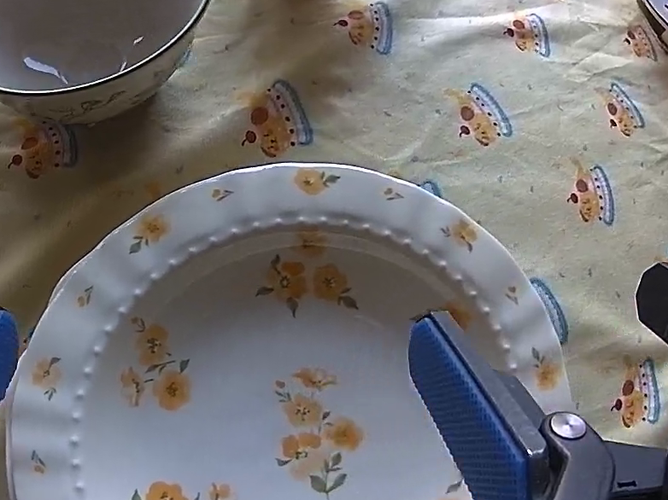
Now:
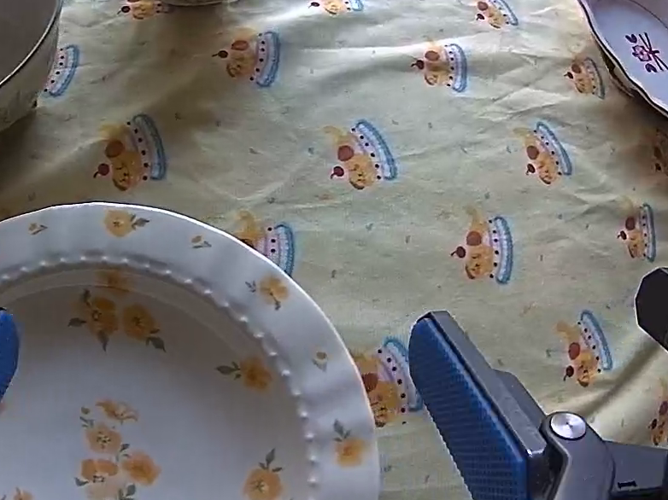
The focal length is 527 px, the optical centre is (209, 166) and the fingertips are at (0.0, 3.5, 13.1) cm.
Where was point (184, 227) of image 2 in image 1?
[375, 181]
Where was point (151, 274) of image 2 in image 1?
[349, 230]
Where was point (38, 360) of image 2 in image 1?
[222, 338]
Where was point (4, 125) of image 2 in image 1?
[152, 91]
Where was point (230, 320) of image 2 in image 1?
[429, 266]
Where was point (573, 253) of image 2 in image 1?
[656, 196]
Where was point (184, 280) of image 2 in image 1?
[383, 232]
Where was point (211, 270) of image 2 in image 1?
[407, 219]
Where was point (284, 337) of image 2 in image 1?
[479, 276]
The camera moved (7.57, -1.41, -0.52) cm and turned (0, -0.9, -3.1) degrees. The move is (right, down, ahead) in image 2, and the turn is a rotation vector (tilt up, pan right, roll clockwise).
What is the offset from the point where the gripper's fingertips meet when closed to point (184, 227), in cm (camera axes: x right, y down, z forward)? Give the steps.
In image 1: (375, 181)
Lens distortion: small
Without the rotation = (375, 181) rotated by (0, 0.9, 3.1) degrees = (383, 190)
Parallax in x = 383 - 184 = 199 px
Pixels from centre = 383 - 209 = 174 px
Depth = (focal length × move right - pixels from centre × move ahead) / parallax = (527 × 7.57 - 174 × (-0.52)) / 199 = (3989.39 - (-90.48)) / 199 = 4079.87 / 199 = 20.5 cm
Right of the camera = (x - centre x) × depth / focal length = (184 - 209) × 20.5 / 527 = -1.0 cm
Down from the camera = (y - centre y) × depth / focal length = (227 - 166) × 20.5 / 527 = 2.4 cm
Offset = (right, down, depth) - fingertips = (-1.0, 2.4, 20.5) - (0.0, 3.5, 13.1) = (-1.0, -1.1, 7.4) cm
Between the fingers? no
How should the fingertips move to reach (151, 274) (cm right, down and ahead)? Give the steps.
In image 1: (349, 230)
Lens distortion: small
Without the rotation = (349, 230) rotated by (0, 0.9, 3.1) degrees = (354, 238)
Parallax in x = 354 - 151 = 203 px
Pixels from centre = 354 - 209 = 145 px
Depth = (focal length × move right - pixels from centre × move ahead) / parallax = (527 × 7.57 - 145 × (-0.52)) / 203 = (3989.39 - (-75.4)) / 203 = 4064.79 / 203 = 20.0 cm
Right of the camera = (x - centre x) × depth / focal length = (151 - 209) × 20.0 / 527 = -2.2 cm
Down from the camera = (y - centre y) × depth / focal length = (274 - 166) × 20.0 / 527 = 4.1 cm
Offset = (right, down, depth) - fingertips = (-2.2, 4.1, 20.0) - (0.0, 3.5, 13.1) = (-2.2, 0.6, 6.9) cm
Between the fingers? no
